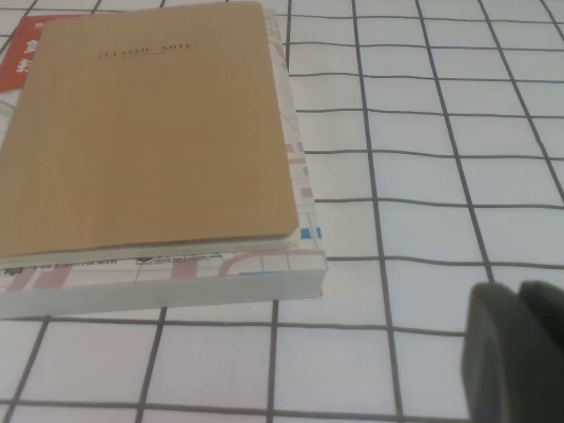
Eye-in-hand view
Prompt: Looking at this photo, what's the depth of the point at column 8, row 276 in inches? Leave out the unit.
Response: 10.3

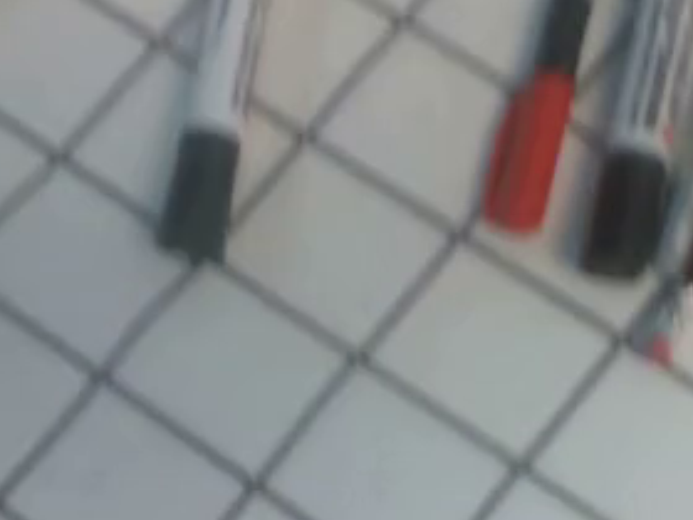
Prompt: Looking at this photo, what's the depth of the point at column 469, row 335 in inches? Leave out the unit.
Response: 13.9

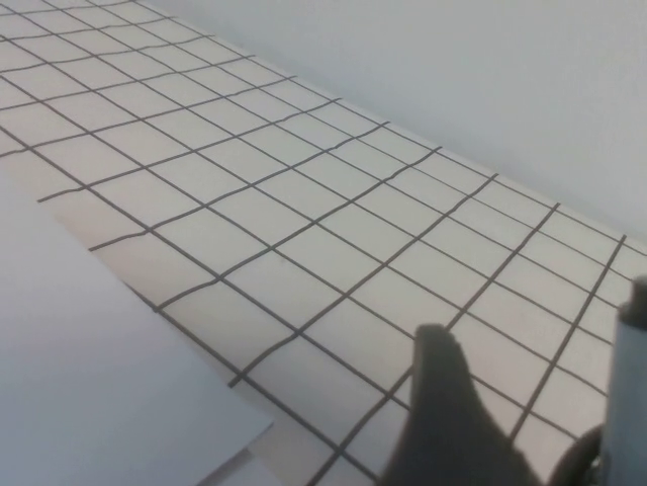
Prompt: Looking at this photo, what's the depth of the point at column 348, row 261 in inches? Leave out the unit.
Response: 12.6

